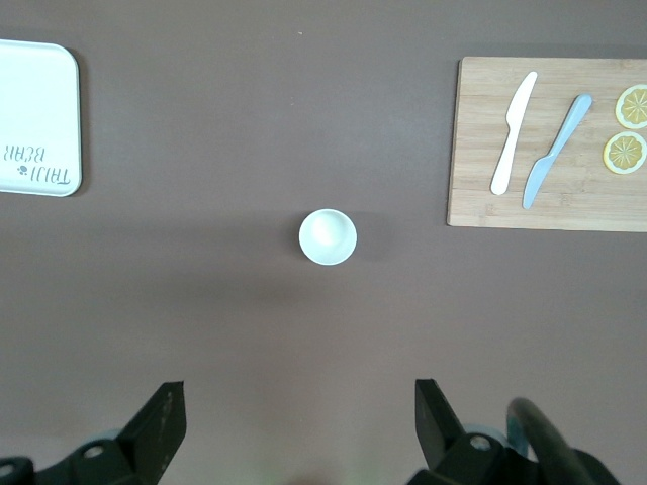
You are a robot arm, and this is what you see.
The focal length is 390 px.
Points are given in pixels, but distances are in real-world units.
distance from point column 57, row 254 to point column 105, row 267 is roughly 8.2 cm
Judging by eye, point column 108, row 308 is 64.0 cm from the camera.
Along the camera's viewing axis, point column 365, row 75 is 56.3 cm out.
